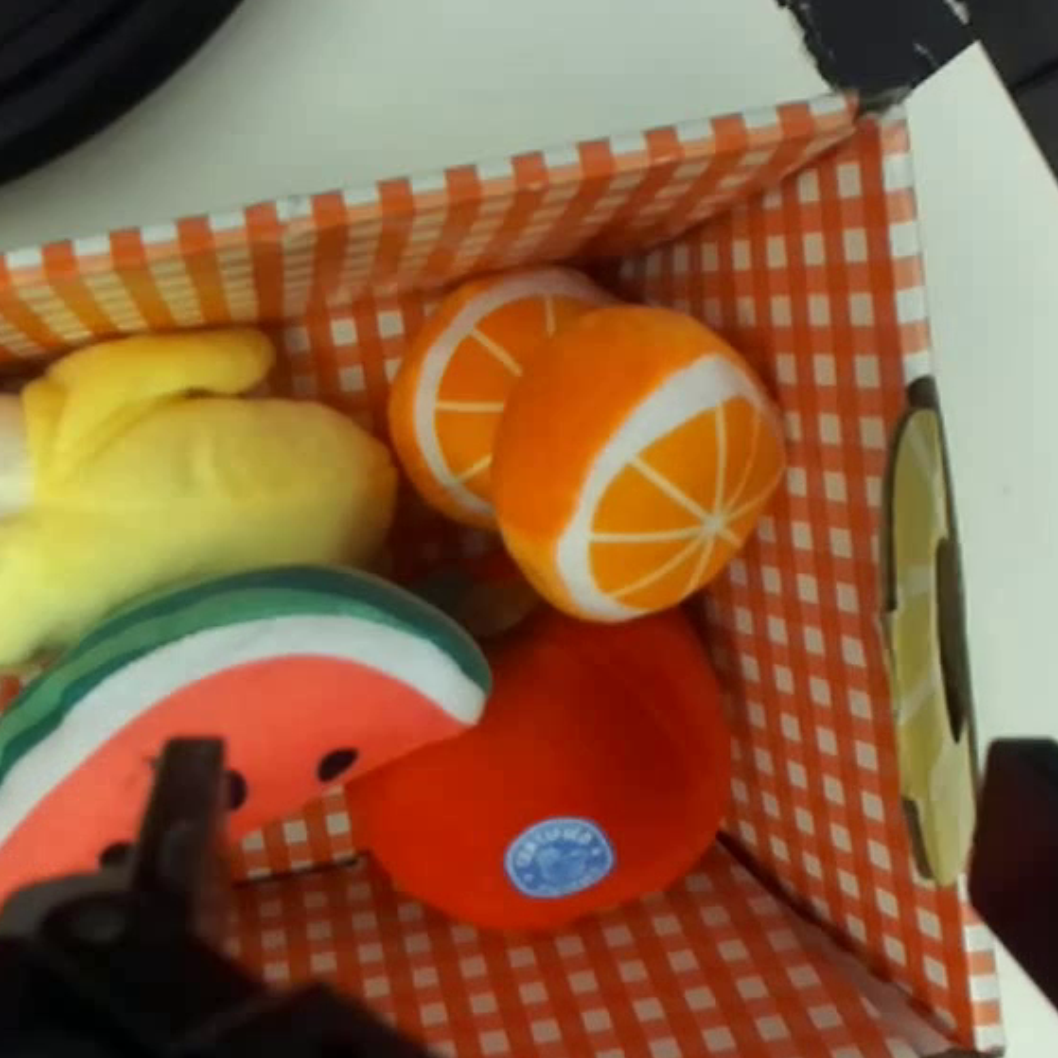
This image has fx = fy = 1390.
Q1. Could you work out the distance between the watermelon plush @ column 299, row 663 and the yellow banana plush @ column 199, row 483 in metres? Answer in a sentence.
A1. I'd say 0.052m.

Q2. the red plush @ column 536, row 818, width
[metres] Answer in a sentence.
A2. My estimate is 0.078m.

